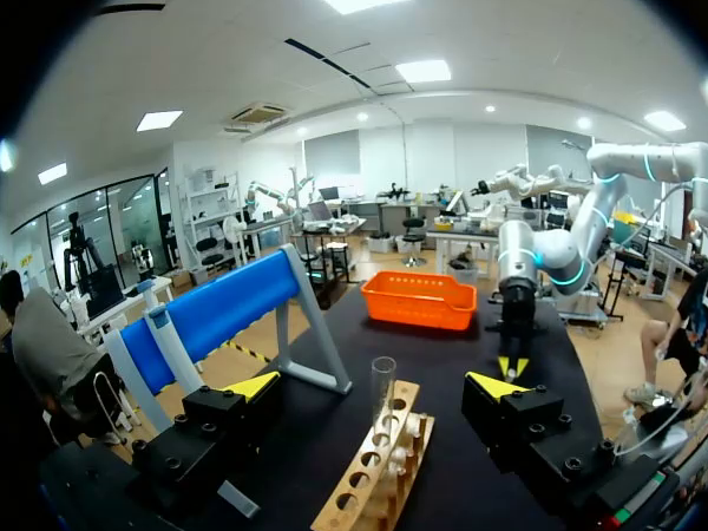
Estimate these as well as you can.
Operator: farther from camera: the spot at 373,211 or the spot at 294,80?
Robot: spot at 373,211
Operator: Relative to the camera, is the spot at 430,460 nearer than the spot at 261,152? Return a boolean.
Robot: true
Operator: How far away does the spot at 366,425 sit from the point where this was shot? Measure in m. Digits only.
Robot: 0.34
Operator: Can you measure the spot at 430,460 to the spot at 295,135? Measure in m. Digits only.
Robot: 6.09
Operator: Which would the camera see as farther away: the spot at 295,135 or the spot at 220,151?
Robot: spot at 295,135
